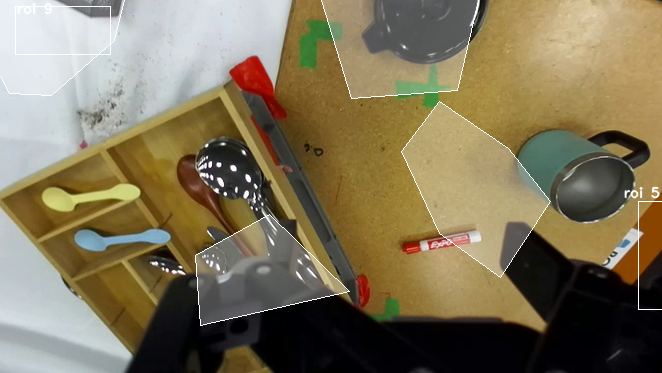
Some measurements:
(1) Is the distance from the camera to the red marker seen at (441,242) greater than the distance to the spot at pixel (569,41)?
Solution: Yes.
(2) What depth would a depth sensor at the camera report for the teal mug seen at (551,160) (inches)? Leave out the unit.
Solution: 18.6
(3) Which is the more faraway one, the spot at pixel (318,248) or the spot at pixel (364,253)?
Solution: spot at pixel (364,253)
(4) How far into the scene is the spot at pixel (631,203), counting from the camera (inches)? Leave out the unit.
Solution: 22.7
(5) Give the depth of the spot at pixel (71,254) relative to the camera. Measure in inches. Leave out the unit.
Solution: 18.4
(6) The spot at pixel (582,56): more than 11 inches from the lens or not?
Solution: Yes.
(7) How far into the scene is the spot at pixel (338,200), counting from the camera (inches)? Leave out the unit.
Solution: 22.9
